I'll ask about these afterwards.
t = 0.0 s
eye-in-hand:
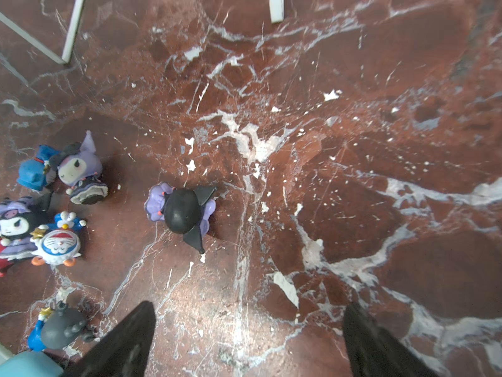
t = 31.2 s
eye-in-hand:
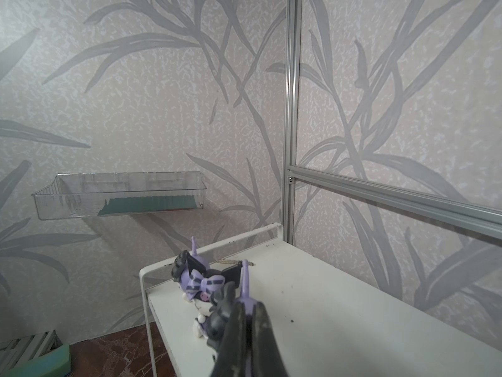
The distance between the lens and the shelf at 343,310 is 7.9 inches.
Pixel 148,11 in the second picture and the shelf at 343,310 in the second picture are 27.5 inches apart.
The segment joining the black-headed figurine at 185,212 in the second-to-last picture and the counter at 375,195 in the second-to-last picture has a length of 5.9 inches.
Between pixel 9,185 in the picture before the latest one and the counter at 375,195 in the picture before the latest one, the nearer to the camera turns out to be the counter at 375,195 in the picture before the latest one.
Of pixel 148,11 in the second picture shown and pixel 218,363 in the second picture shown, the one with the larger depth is pixel 148,11 in the second picture shown.
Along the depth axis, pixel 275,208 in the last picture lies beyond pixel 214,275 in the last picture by 23.7 inches.
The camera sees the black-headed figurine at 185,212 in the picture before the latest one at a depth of 6.5 inches.
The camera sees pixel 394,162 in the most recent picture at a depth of 16.6 inches.
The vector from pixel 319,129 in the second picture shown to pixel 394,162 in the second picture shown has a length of 9.0 inches.
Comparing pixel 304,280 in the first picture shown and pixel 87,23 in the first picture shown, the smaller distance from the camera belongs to pixel 304,280 in the first picture shown.
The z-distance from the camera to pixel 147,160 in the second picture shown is 23.0 inches.
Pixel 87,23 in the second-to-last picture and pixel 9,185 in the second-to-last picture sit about 8.8 inches from each other.
